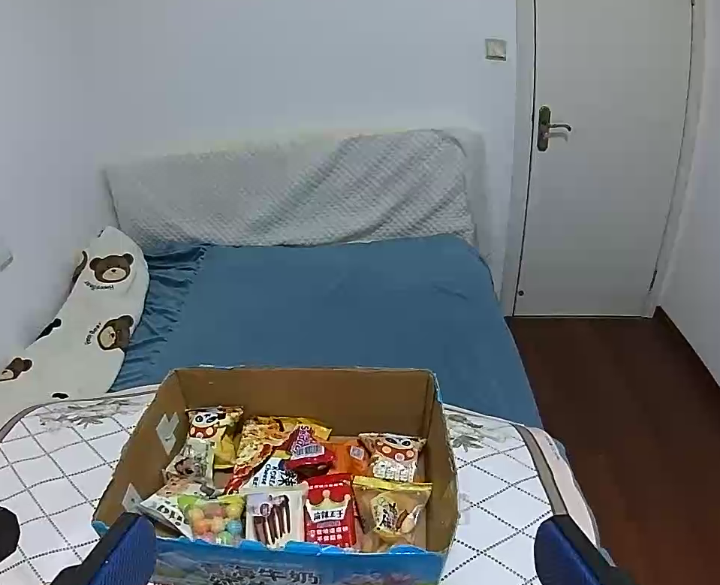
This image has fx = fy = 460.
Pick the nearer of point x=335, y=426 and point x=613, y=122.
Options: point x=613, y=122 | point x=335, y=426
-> point x=335, y=426
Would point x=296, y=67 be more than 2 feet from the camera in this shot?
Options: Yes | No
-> Yes
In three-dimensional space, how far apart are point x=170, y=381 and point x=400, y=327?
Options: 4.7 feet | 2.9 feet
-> 2.9 feet
